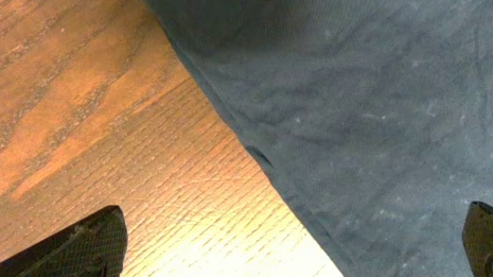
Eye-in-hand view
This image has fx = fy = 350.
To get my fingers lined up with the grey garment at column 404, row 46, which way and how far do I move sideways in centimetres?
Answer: Something like 6.8 cm right.
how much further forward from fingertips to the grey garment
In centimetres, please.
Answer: About 13.5 cm.
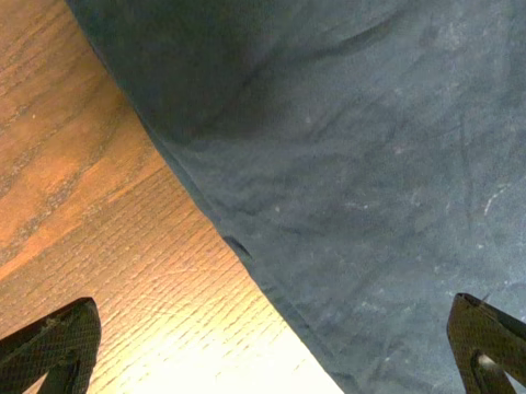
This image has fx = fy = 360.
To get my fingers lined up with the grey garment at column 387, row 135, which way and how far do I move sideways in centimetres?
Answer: Something like 6.8 cm right.
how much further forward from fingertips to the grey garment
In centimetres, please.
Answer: About 13.4 cm.
